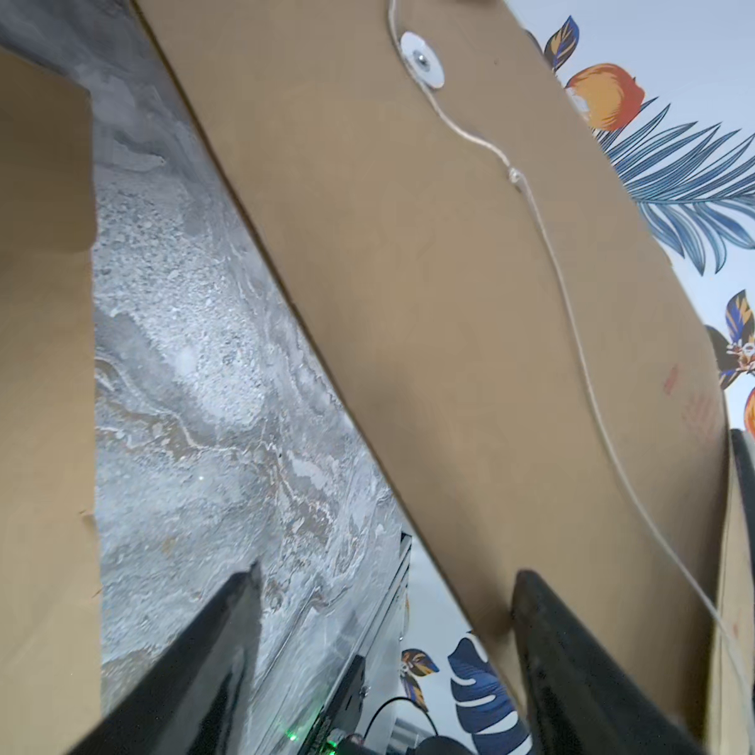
Q1. how much do i slide the jaws over and up or down so they're lined up on the bag at column 445, row 294
A. right by 1.7 centimetres, down by 4.8 centimetres
B. right by 1.7 centimetres, up by 4.8 centimetres
A1. B

Q2. If the hand keeps moving straight where it points, how far until the fingertips are level with the bag at column 445, row 294?
A. 3.7 centimetres
B. 2.5 centimetres
C. 5.4 centimetres
A2. C

